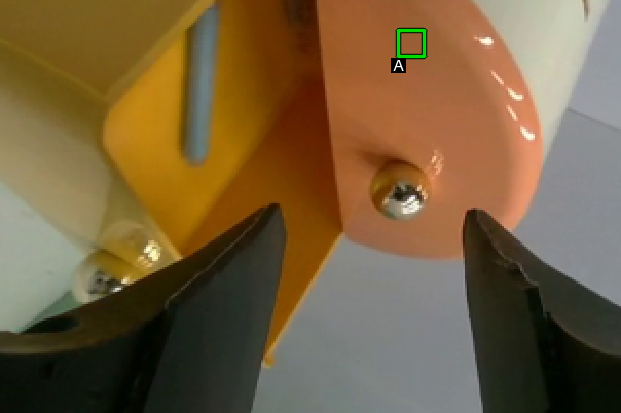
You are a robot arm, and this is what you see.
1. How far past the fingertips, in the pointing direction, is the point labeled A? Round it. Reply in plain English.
For the fingertips to be even with the point labeled A, the arm must advance 6cm.
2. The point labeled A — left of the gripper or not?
No.
